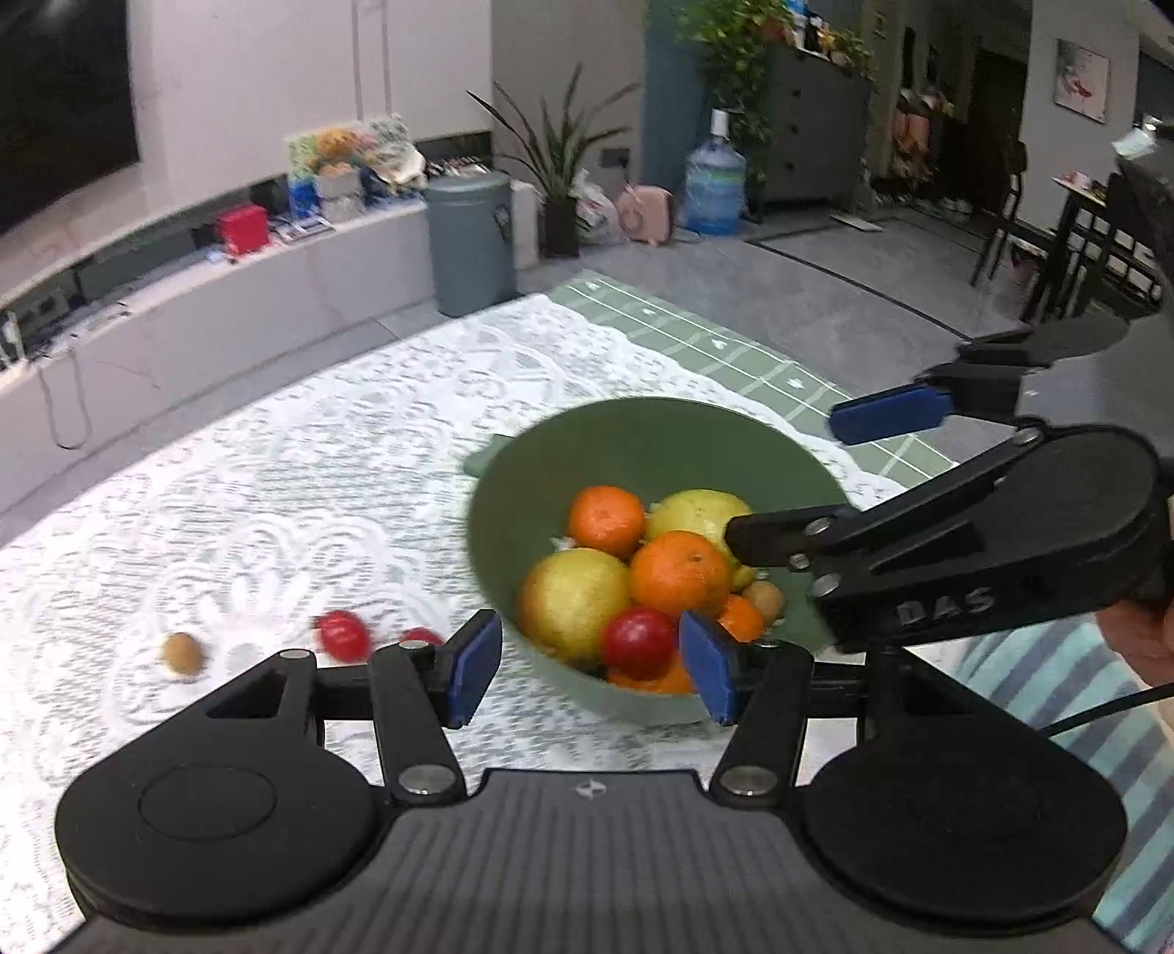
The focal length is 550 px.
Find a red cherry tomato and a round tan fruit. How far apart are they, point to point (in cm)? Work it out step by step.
Red cherry tomato: pixel (642, 637), depth ≈ 22.5 cm
Round tan fruit: pixel (572, 591), depth ≈ 25.0 cm
Offset across the image ≈ 3.4 cm
Depth offset = 25.0 - 22.5 = 2.5 cm
Distance = √(offset across the image² + depth offset²) = √(3.4² + 2.5²) = 4.2 cm
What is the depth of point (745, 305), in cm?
164.6
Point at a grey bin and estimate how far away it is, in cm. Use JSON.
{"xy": [470, 210], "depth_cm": 130.5}
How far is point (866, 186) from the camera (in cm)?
289.2
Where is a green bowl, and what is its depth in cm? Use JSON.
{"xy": [654, 448], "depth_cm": 34.1}
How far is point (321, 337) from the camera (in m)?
1.436
